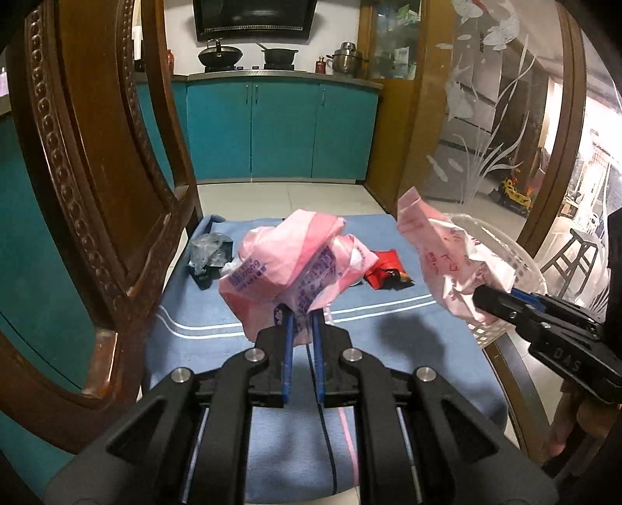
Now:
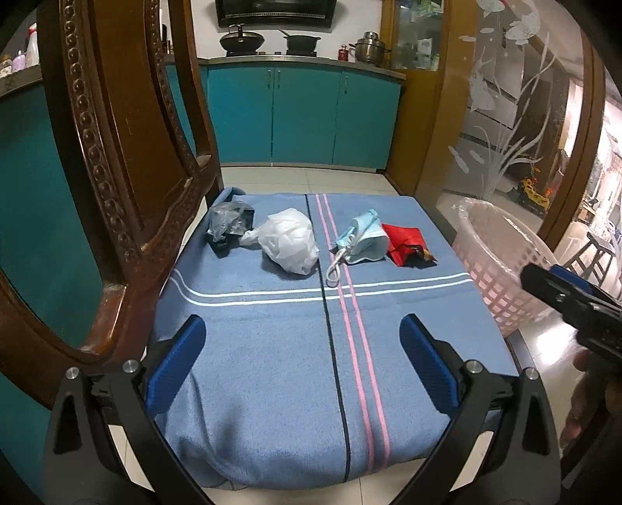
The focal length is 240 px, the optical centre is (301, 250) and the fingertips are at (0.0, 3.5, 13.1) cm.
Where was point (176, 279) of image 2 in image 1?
[161, 315]
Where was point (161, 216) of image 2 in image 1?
[143, 257]
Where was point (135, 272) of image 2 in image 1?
[123, 318]
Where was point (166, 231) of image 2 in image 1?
[149, 272]
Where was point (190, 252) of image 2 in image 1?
[173, 285]
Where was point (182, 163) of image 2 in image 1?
[159, 199]
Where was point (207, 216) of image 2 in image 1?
[187, 248]
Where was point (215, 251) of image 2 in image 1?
[197, 283]
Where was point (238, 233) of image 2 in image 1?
[219, 265]
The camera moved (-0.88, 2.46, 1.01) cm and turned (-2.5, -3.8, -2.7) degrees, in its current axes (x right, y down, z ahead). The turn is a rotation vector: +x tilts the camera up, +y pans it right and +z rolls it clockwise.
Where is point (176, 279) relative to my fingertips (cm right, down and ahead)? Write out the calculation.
Same point in image 1: (161, 315)
Lens distortion: too large to triangulate
Depth ≈ 23.1 cm
Right of the camera ≈ -13.4 cm
Down from the camera ≈ 3.1 cm
Offset = (right, down, depth) − fingertips = (-13.4, 3.1, 23.1) − (0.0, 3.5, 13.1) = (-13.4, -0.4, 10.0) cm
Would the fingertips close on that exact spot? no
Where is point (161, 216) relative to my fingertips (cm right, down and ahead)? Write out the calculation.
Same point in image 1: (143, 257)
Lens distortion: too large to triangulate
Depth ≈ 20.4 cm
Right of the camera ≈ -13.6 cm
Down from the camera ≈ -3.4 cm
Offset = (right, down, depth) − fingertips = (-13.6, -3.4, 20.4) − (0.0, 3.5, 13.1) = (-13.6, -6.9, 7.3) cm
Would the fingertips close on that exact spot? no
